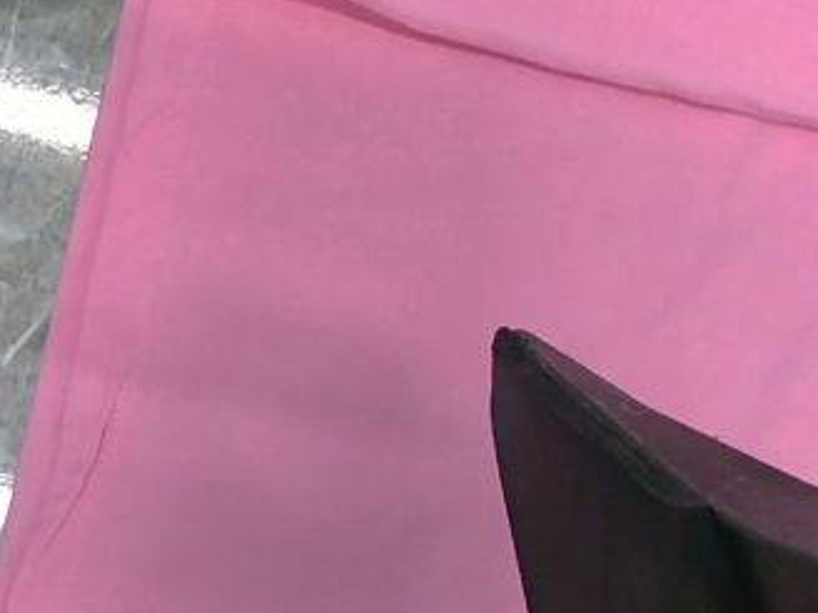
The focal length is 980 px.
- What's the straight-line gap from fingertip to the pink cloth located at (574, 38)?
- 0.183 metres
